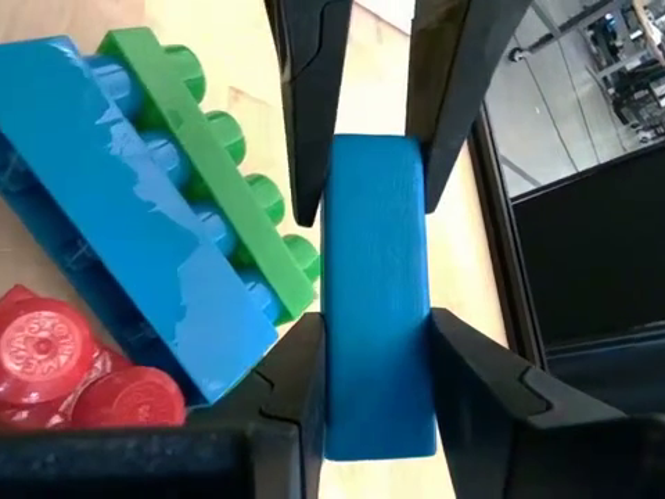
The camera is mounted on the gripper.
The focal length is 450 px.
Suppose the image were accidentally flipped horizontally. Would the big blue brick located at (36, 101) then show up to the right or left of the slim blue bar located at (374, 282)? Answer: Right.
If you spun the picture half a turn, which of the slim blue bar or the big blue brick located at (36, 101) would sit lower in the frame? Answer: The big blue brick.
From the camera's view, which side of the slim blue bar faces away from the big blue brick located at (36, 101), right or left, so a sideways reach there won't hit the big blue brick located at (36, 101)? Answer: Right.
